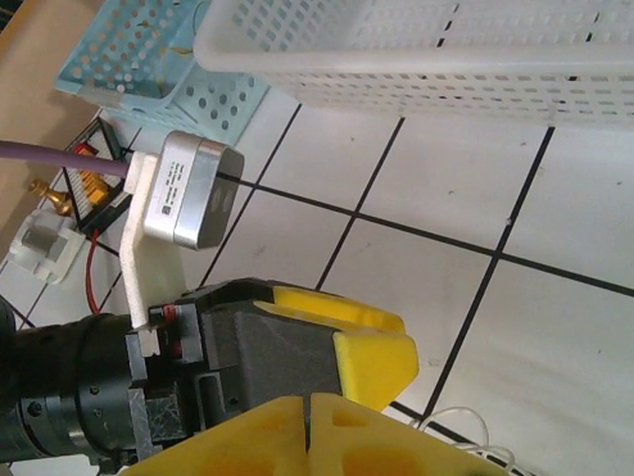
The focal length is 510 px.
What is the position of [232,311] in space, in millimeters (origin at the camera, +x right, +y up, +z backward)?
(-29, -25, -174)

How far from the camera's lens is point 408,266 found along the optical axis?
314 millimetres

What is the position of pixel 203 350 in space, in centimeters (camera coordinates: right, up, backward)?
(-4.0, -4.0, -17.6)

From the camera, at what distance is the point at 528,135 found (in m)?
0.312

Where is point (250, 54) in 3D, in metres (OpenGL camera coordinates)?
(-0.040, 0.110, -0.303)

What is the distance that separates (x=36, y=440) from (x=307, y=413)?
0.160 metres

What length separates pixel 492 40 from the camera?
351mm

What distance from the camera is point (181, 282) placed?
0.219 meters

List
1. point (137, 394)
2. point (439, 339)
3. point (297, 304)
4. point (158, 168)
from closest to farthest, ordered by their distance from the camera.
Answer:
point (137, 394), point (158, 168), point (297, 304), point (439, 339)

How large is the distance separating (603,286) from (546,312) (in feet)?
0.097

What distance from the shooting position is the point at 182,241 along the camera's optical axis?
0.608 feet

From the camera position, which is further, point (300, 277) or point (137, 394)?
point (300, 277)

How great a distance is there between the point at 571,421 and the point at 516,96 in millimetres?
162

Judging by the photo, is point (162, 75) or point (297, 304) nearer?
point (297, 304)

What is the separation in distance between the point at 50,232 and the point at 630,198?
1.592 ft

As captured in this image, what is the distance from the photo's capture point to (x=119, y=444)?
0.190m

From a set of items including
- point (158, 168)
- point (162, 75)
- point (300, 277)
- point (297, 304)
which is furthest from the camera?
point (162, 75)

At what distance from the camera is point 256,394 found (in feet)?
0.552

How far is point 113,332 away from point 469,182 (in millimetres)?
225

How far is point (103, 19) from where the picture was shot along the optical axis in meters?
0.510

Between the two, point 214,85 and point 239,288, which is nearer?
point 239,288

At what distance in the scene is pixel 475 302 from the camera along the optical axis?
0.285 m

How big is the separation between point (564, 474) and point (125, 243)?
0.709ft
